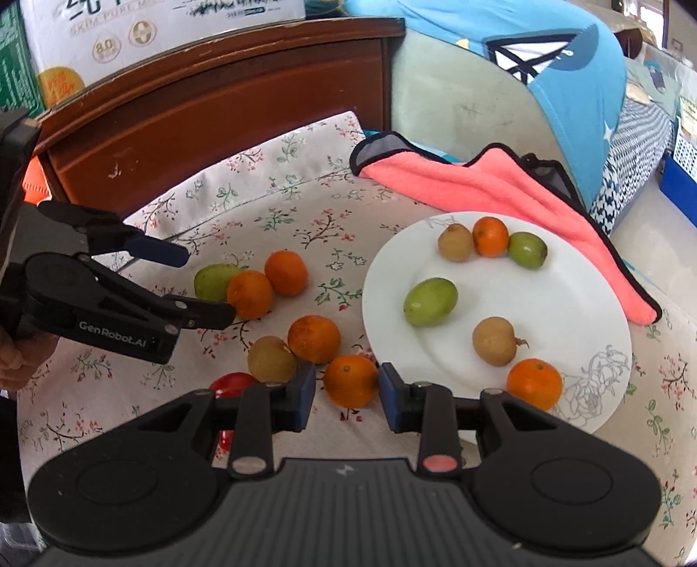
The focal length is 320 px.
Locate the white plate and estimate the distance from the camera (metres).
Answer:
(580, 279), 0.214 metres

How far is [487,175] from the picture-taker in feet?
0.897

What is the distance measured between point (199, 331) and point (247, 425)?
0.170 metres

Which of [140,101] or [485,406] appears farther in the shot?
[140,101]

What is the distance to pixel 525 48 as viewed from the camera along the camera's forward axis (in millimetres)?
222

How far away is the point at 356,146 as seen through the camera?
36.7 cm

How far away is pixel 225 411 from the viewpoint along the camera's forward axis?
0.278ft

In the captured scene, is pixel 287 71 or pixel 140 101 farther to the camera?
pixel 287 71

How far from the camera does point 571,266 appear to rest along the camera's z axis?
0.732 ft

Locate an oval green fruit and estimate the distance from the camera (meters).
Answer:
(430, 302), 0.191 meters

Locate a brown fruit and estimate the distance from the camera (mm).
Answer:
(495, 340), 171 mm

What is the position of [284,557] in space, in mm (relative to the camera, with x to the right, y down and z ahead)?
(-9, 38, 35)

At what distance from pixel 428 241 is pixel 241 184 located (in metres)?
0.214

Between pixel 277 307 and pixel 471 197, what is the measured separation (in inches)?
7.99

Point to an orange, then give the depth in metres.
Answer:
(535, 383), 0.145 metres

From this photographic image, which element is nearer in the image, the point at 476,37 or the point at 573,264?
the point at 573,264

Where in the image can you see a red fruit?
[233,386]

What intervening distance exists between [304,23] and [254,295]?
30.3cm

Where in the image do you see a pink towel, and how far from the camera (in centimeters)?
(492, 183), 27.1 centimeters

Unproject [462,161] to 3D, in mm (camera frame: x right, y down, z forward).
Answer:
(158, -177, 386)

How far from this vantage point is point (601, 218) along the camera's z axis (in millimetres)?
336

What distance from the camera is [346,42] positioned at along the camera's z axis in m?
0.319

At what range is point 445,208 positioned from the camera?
0.962 feet
